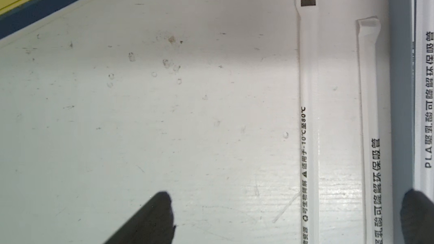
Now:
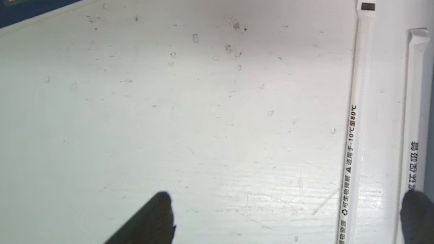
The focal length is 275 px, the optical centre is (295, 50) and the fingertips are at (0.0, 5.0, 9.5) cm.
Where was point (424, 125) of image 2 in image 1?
[386, 120]
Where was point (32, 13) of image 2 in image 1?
out of view
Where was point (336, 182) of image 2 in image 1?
[294, 187]
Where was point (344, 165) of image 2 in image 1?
[300, 169]
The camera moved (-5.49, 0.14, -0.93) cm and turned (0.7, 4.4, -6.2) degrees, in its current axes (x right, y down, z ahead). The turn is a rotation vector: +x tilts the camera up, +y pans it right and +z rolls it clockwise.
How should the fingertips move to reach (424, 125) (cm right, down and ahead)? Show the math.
Match in image 1: (386, 120)
Lens distortion: small
With the camera's turn undone = (386, 120) rotated by (-0.7, -4.4, 6.2) degrees = (355, 130)
Disparity in x = 355 - 424 = -69 px
Pixels from centre = 355 - 295 = 60 px
Depth = (focal length × move right - pixels from centre × move ahead) / disparity = (275 × (-5.49) - 60 × (-0.93)) / (-69) = (-1509.75 - (-55.8)) / (-69) = -1453.95 / (-69) = 21.1 cm
Right of the camera ≈ 9.9 cm
Down from the camera ≈ 5.4 cm
Offset = (right, down, depth) - fingertips = (9.9, 5.4, 21.1) - (0.0, 5.0, 9.5) = (9.9, 0.4, 11.6) cm
Between the fingers? no
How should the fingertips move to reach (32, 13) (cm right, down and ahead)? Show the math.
Match in image 1: out of view, so can't triangulate
Depth ≈ 15.2 cm
Right of the camera ≈ -14.6 cm
Down from the camera ≈ -1.9 cm
Offset = (right, down, depth) - fingertips = (-14.6, -1.9, 15.2) - (0.0, 5.0, 9.5) = (-14.6, -6.9, 5.7) cm
Between the fingers? no
